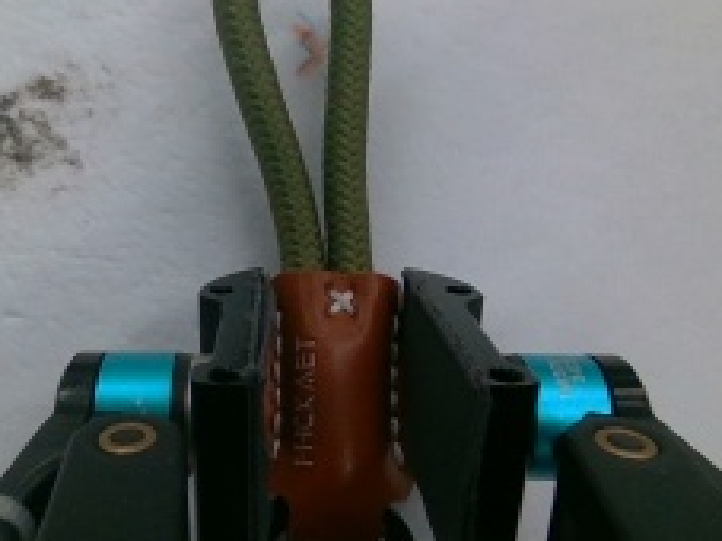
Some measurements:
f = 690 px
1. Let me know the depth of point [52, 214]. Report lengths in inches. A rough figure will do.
5 inches
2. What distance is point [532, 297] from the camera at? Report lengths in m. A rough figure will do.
0.13 meters
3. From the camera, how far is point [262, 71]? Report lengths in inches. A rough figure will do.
4 inches
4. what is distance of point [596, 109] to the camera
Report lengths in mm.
136 millimeters
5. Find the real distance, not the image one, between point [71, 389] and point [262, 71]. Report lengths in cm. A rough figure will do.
5 centimeters
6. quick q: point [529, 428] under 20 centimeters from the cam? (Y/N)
Y
